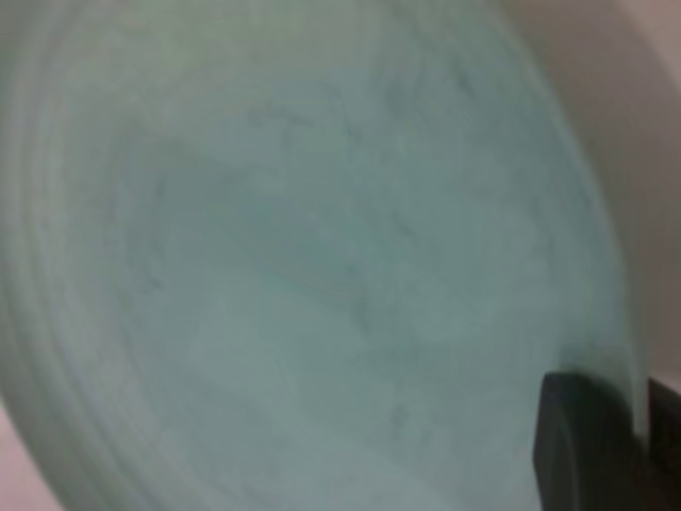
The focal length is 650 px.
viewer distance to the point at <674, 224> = 126 mm
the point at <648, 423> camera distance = 114 mm
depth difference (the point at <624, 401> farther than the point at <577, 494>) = 38 mm
